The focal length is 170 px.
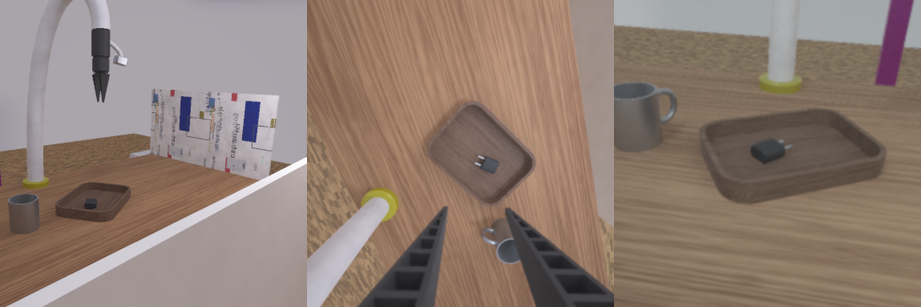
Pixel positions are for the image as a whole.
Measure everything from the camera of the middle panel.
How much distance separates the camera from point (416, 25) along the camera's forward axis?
1.230 ft

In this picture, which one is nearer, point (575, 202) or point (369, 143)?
point (369, 143)

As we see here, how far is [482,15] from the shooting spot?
37.1 centimetres

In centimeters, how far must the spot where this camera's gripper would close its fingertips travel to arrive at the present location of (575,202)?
46.8

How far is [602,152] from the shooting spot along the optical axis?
28.33 inches

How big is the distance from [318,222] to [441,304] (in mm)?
1406

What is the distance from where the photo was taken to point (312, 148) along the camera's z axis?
1291mm

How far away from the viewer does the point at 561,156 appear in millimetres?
439

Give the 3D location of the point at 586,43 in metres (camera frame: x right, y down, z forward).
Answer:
(0.474, -0.413, 0.643)

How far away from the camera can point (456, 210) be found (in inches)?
18.59

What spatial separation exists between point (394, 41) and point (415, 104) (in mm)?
138

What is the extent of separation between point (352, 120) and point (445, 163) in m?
0.25

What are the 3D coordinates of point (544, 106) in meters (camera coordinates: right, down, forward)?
(0.202, -0.113, 0.412)

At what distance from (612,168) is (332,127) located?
0.98 m

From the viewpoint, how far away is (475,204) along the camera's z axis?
18.45 inches

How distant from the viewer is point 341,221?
1.42 meters

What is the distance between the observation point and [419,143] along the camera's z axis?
1.416 feet

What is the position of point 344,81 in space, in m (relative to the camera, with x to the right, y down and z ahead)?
(-0.267, -0.164, 0.400)

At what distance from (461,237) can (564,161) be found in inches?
13.65

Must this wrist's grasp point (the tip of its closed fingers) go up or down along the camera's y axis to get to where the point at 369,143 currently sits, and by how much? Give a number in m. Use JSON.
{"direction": "up", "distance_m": 0.065}

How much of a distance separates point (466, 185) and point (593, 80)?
65.5 centimetres
